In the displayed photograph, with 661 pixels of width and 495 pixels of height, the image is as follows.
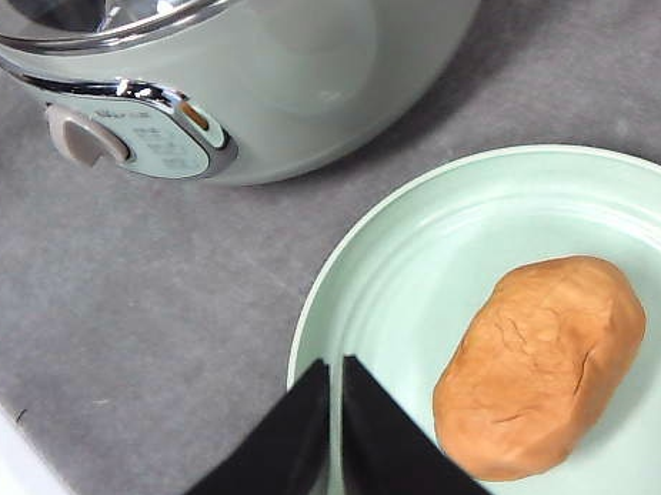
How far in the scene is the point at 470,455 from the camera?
0.222 m

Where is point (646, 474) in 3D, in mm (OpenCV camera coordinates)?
(117, 84, 244)

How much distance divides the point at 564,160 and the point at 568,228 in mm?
30

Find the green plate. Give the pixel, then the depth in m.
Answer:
[436,256], 0.299 m

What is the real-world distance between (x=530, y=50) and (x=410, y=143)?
0.076 metres

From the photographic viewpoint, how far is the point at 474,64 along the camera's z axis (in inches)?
13.11

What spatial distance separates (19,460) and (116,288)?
10.1cm

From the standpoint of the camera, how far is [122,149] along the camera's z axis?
0.289 metres

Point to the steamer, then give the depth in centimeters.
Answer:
(294,56), 24.6 centimeters

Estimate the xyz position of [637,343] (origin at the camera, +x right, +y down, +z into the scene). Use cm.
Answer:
(11.0, 3.4, 23.4)

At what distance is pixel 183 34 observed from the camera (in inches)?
8.95

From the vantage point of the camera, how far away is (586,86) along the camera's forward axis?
0.308m

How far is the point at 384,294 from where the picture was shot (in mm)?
301

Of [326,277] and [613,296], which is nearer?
[613,296]

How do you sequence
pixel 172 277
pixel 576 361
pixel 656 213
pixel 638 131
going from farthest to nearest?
pixel 172 277 → pixel 638 131 → pixel 656 213 → pixel 576 361

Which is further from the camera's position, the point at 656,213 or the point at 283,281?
the point at 283,281

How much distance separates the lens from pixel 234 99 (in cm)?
25.8

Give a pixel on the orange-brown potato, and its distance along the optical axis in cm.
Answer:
(538, 365), 21.8 cm

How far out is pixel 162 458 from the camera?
0.319 meters

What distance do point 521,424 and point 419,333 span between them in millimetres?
83
